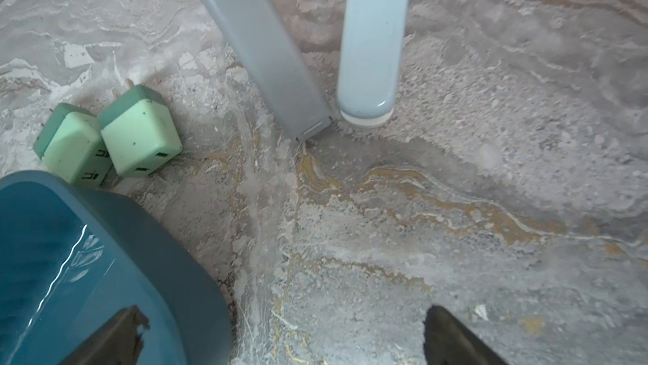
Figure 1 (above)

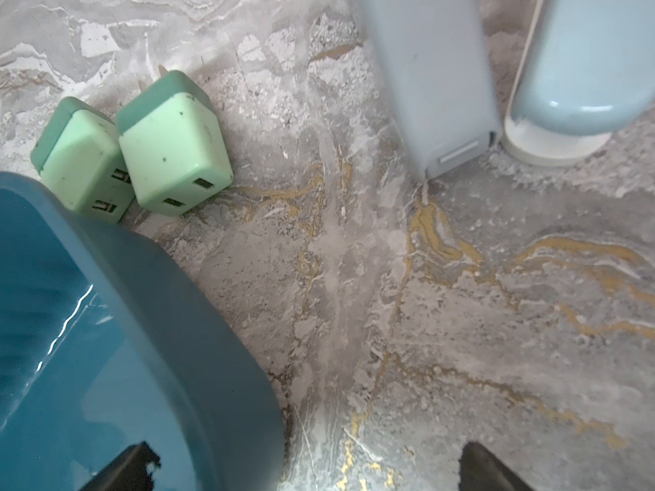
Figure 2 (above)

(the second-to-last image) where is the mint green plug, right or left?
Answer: left
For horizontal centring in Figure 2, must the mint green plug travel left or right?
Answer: right
